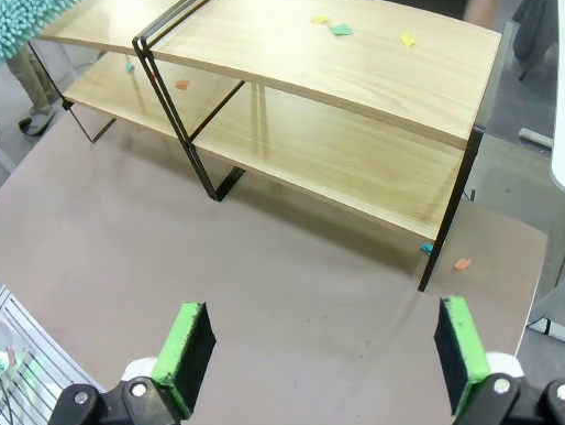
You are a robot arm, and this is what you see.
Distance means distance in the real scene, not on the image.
Between the spot at pixel (45,33) and the spot at pixel (388,85), the distance is six hundred fourteen millimetres.
Seen from the camera, the spot at pixel (390,405) lies further off than the spot at pixel (388,85) by about one hundred forty-eight millimetres.
Looking through the camera, the spot at pixel (395,348) is about five hundred fifty-three millimetres away.
